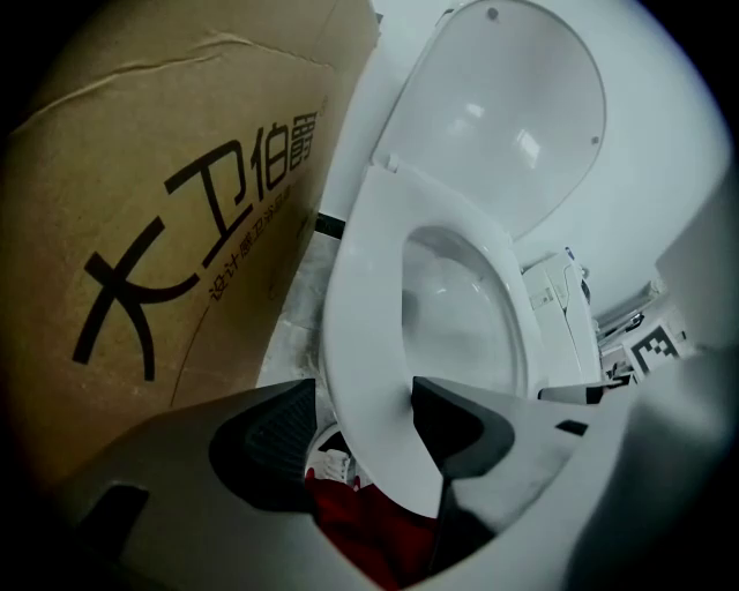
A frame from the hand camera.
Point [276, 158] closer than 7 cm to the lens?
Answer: Nope.
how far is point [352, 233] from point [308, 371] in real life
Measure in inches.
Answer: approx 16.3 in
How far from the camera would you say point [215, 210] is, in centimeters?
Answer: Maybe 9.6 cm.
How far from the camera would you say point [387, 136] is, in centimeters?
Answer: Close to 20.4 cm.
